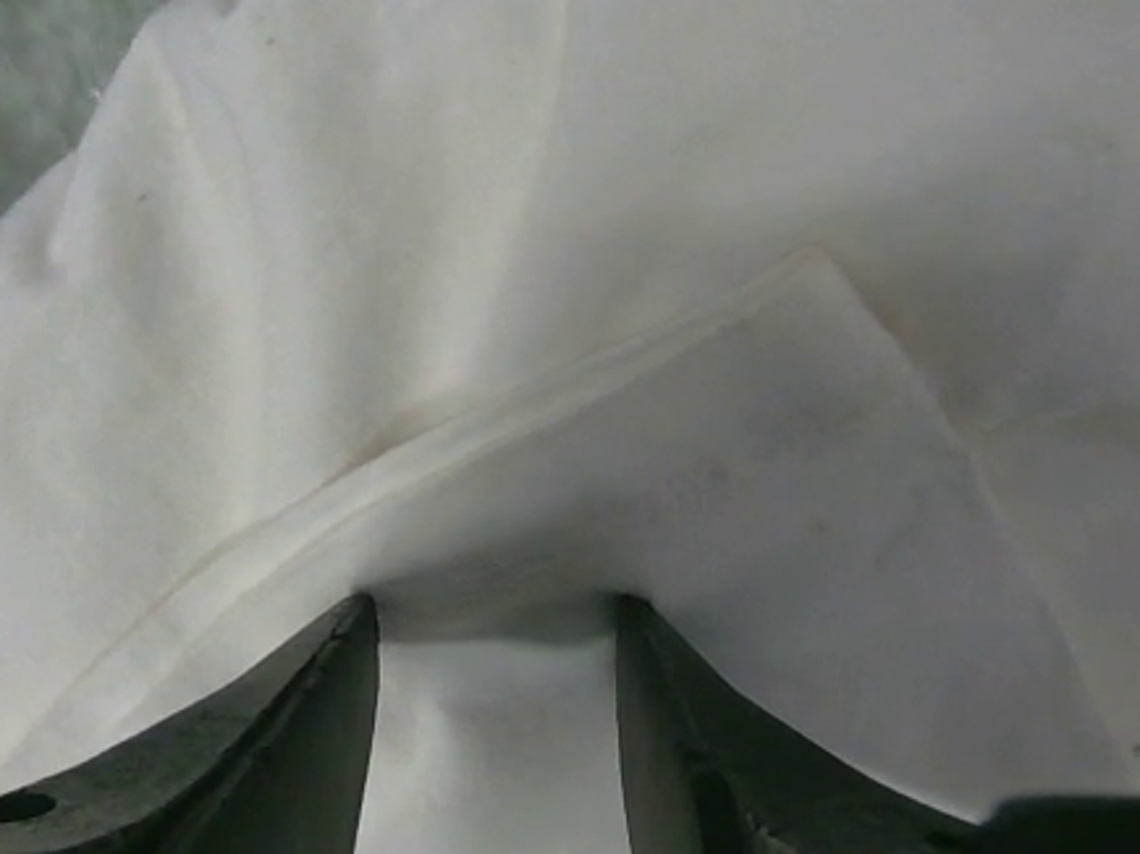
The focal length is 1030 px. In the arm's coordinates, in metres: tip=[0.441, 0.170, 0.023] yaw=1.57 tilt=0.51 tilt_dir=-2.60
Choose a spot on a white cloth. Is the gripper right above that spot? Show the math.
White cloth: pixel (399, 297)
Where the gripper would land: (503, 603)
Offset right in the image ≈ -0.013 m
Offset up in the image ≈ 0.046 m
Image right, in the arm's axes = (cos(yaw), sin(yaw)) = (cos(1.57), sin(1.57)) = (0.001, 1.000)
Image up, in the arm's axes = (-sin(yaw), cos(yaw)) = (-1.000, 0.001)
Move = offset right × image right + offset up × image up = -0.013 × (0.001, 1.000) + 0.046 × (-1.000, 0.001) = (-0.046, -0.013) m
Goal = tip + move = (0.441, 0.170) + (-0.046, -0.013) = (0.395, 0.157) m
Distance to move = √((-0.046)² + (-0.013)²) = 0.048 m
Lined up (within 0.02 m)? 0.048 ≥ 0.02, so no
